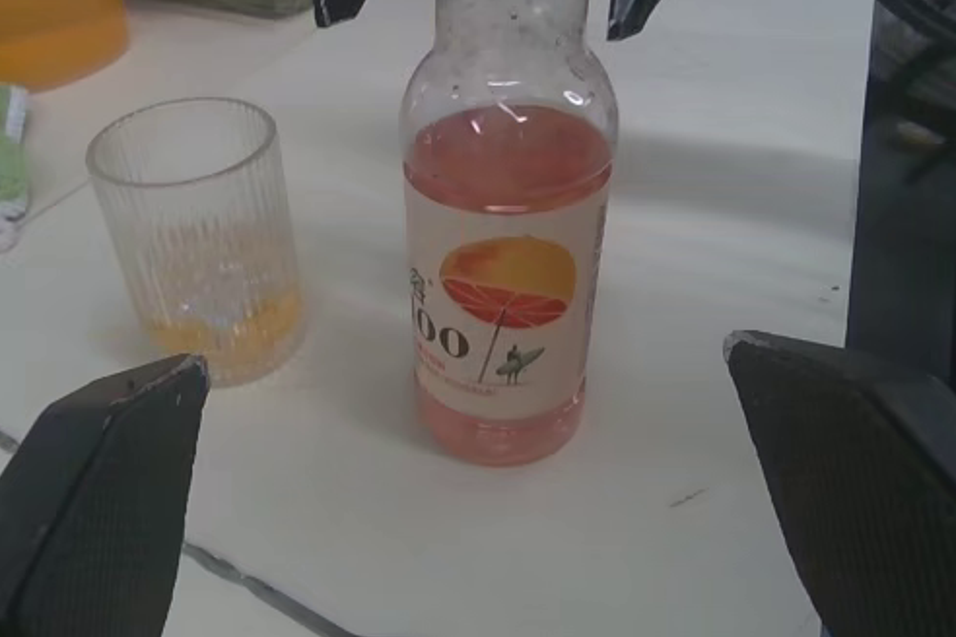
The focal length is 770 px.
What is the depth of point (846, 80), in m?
0.483
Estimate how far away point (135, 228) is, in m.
0.258
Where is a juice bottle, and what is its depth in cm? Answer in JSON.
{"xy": [508, 105], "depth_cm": 19.4}
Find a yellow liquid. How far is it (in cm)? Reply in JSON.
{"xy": [55, 18], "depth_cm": 51.1}
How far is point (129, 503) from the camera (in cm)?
7.3
